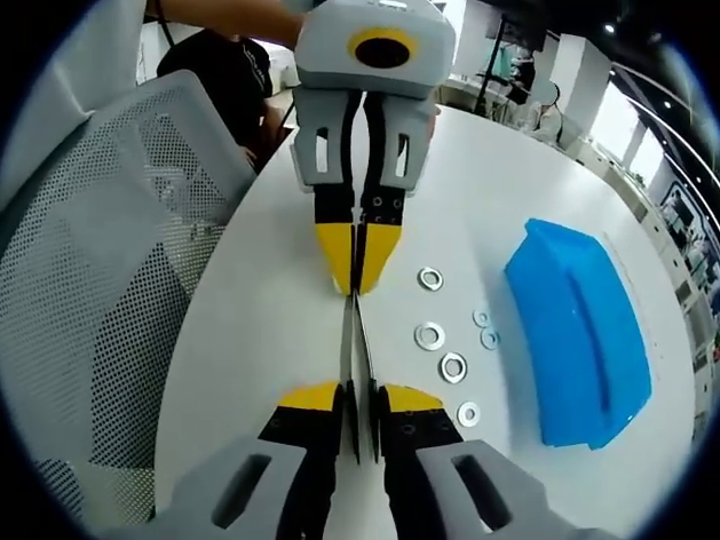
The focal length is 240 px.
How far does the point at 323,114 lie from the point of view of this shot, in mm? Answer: 112
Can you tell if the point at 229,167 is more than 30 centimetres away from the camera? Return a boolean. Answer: False
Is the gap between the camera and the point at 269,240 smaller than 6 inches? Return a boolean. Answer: False
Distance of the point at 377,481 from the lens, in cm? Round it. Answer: 9
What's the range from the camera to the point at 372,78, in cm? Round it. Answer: 9
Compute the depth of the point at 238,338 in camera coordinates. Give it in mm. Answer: 132
